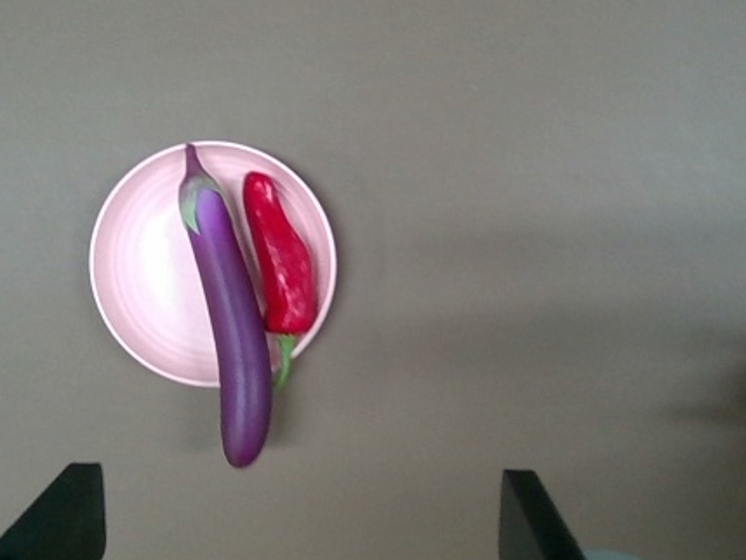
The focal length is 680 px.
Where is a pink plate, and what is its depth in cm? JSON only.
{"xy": [145, 280], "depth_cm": 56.5}
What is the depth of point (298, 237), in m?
0.540
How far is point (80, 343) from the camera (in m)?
0.571
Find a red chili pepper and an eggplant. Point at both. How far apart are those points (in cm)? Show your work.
Red chili pepper: at (280, 247), depth ≈ 53.0 cm
Eggplant: at (226, 282), depth ≈ 51.5 cm
Gap across the image ≈ 4.8 cm
Depth gap = 53.0 - 51.5 = 1.5 cm
Total distance = √(gap across the image² + depth gap²) = √(4.8² + 1.5²) = 5.0 cm
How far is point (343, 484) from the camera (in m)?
0.580
